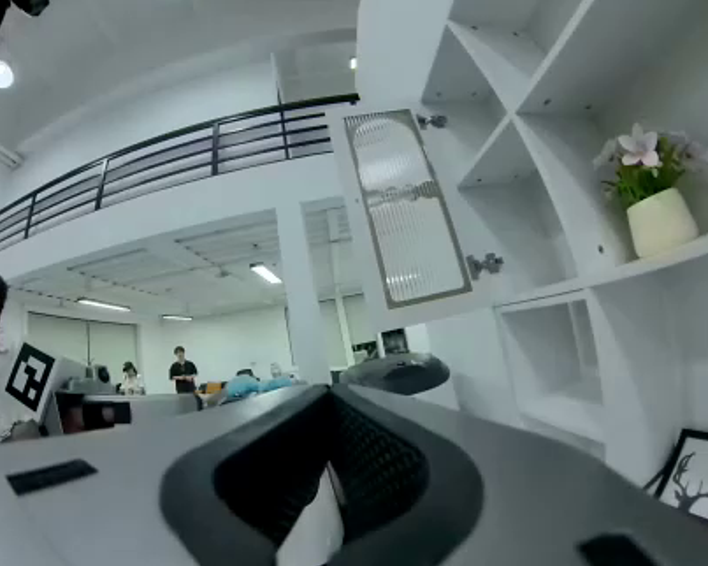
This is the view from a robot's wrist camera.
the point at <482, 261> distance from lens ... 63 centimeters
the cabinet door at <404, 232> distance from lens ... 63 centimeters
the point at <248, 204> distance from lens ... 208 centimeters
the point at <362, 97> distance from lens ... 222 centimeters
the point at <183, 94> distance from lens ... 263 centimeters
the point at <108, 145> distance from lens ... 250 centimeters
